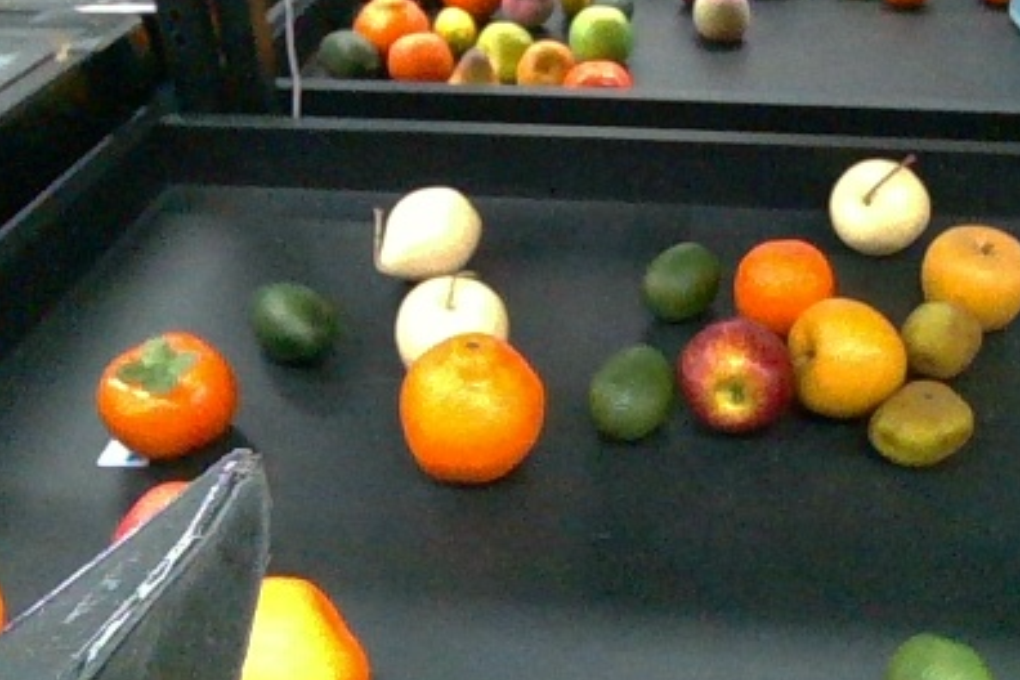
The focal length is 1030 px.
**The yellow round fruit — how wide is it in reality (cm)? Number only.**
8.0

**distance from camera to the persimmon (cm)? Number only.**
67.6

